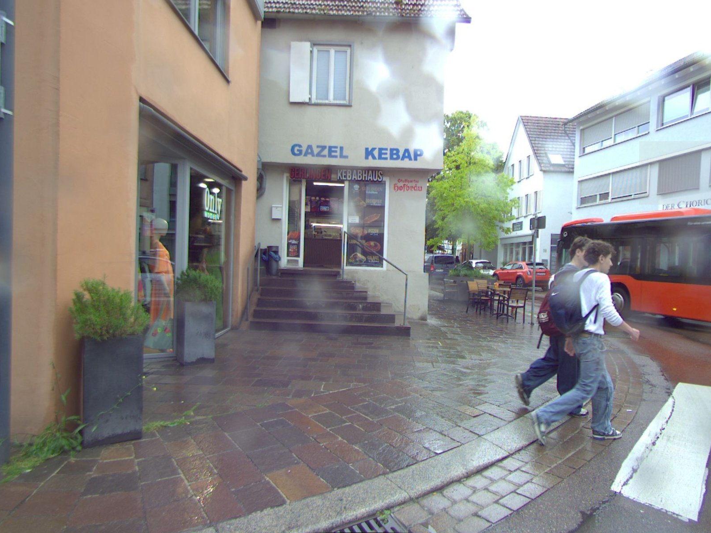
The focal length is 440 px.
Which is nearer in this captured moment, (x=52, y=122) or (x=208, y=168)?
(x=52, y=122)

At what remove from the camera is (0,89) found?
2.98 m

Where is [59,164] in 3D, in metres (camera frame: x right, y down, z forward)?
(-2.22, -0.74, 3.32)

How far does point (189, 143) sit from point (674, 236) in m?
13.0

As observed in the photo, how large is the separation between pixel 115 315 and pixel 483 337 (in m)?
6.40

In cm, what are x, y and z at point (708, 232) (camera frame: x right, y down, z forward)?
(871, -79, 1065)

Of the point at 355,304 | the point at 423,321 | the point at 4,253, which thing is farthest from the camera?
the point at 423,321

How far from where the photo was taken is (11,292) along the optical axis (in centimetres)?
330

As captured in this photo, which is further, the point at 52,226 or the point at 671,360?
the point at 671,360

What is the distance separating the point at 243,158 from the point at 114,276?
4.70m

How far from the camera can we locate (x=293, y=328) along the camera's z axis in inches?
321

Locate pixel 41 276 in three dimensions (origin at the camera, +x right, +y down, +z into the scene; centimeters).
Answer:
(-234, 7, 331)

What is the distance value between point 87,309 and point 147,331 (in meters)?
2.68

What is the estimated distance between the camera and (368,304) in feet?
28.6

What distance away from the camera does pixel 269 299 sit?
8.74m

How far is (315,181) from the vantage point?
42.0ft

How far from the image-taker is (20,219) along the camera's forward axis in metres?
3.30

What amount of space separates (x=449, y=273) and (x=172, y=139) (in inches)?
498

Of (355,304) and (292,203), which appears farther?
(292,203)

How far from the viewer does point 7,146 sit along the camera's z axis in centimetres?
327

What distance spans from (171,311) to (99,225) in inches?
89.3

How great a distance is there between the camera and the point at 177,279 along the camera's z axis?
5747 millimetres

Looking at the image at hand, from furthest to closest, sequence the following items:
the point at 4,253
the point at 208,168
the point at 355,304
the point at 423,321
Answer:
1. the point at 423,321
2. the point at 355,304
3. the point at 208,168
4. the point at 4,253
